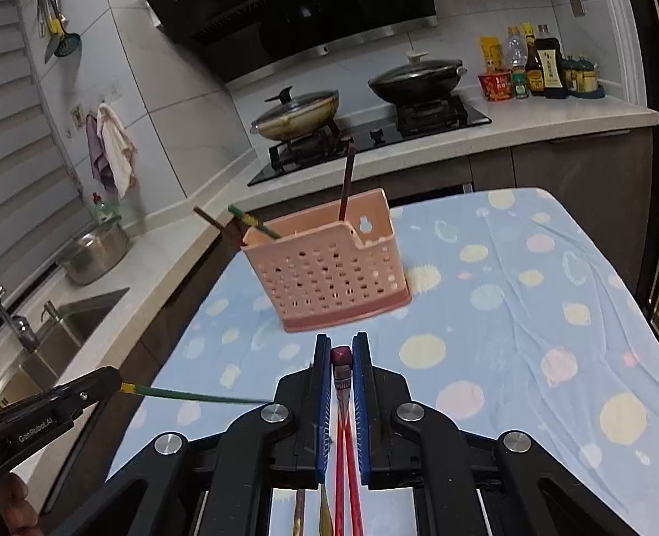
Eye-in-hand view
What is the depth value of the brown stick at 298,524? Report lengths in centimeters.
About 24.4 cm.
What is the depth value of the gold spoon at 325,519? Report lengths in centimeters.
About 24.4 cm.
What is the depth value of the surface at 255,256? Report lengths in centimeters.
About 41.6 cm.
What is the depth value of the surface at 521,173? Report lengths in centimeters.
About 78.3 cm.
What is the depth value of the surface at 415,465? Report lengths in centimeters.
About 6.5 cm.
What is the depth value of the surface at 504,44? Report lengths in centimeters.
About 101.7 cm.
